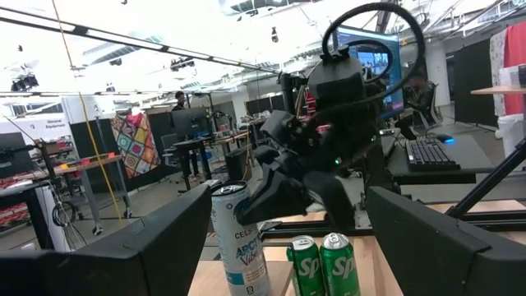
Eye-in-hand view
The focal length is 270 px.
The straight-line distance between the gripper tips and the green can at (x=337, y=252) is 42.8 centimetres.
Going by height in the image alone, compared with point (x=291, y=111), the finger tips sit lower.
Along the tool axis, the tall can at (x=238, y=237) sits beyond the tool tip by 18.5 centimetres.
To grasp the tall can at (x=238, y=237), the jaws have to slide left.
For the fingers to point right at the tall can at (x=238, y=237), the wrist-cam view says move down.
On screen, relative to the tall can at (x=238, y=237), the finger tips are higher.
